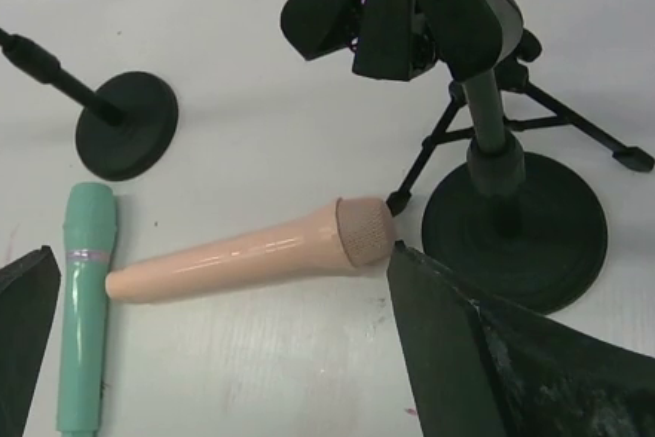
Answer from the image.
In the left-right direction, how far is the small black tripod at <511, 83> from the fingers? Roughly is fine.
156 millimetres right
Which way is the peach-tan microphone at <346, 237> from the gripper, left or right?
Right
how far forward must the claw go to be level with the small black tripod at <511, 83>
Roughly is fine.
170 millimetres
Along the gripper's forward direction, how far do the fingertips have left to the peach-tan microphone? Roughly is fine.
137 millimetres
